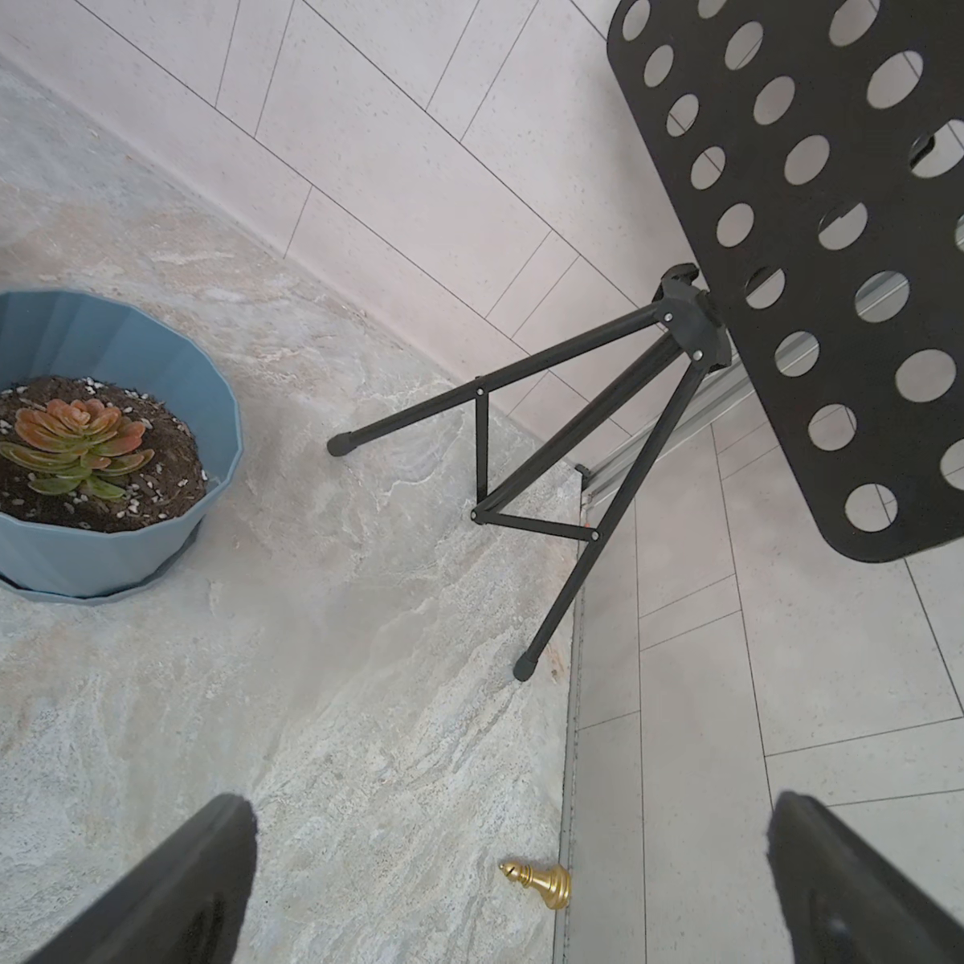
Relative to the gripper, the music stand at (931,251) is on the right.
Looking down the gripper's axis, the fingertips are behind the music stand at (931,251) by 214 mm.
